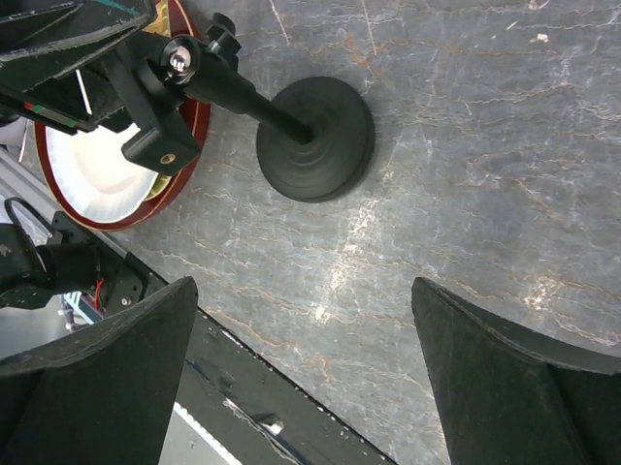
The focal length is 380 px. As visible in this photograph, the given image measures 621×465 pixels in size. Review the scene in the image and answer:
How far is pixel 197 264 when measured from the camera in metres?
0.422

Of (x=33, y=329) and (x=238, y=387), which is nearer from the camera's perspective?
(x=238, y=387)

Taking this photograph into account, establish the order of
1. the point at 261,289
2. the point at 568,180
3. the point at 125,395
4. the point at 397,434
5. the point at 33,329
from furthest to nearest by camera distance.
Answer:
1. the point at 33,329
2. the point at 261,289
3. the point at 397,434
4. the point at 568,180
5. the point at 125,395

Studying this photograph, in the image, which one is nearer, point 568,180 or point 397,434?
point 568,180

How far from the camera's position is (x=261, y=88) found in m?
0.375

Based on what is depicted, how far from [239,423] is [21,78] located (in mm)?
359

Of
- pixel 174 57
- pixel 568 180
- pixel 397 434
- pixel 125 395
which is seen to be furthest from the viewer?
pixel 397 434

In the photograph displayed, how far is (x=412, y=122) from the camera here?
310mm

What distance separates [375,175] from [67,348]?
0.278 metres

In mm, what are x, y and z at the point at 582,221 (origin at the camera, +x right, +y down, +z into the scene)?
(190, -8, 260)

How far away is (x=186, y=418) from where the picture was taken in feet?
1.426

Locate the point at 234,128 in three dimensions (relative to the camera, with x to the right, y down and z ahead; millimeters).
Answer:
(-77, -109, 392)

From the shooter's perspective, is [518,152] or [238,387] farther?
[238,387]

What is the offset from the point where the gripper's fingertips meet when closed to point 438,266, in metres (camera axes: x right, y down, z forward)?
(0.106, 0.006, 0.156)

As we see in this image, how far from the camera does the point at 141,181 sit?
374 mm

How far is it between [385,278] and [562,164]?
6.10 inches

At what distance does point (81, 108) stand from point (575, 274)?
0.341 meters

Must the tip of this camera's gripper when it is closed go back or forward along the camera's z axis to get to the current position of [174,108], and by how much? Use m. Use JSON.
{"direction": "forward", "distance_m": 0.042}

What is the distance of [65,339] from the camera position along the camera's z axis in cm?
8.8

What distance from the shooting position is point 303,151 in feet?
1.087

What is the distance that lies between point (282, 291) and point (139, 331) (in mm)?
277

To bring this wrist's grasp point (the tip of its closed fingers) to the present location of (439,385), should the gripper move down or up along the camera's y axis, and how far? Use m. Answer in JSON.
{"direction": "down", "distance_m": 0.028}

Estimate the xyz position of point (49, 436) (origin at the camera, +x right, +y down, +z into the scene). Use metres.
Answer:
(-0.044, 0.035, 0.065)

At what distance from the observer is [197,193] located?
16.45 inches

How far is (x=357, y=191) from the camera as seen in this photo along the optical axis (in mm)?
334

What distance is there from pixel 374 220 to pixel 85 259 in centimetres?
36.0

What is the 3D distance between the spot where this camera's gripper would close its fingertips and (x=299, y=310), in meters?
0.223
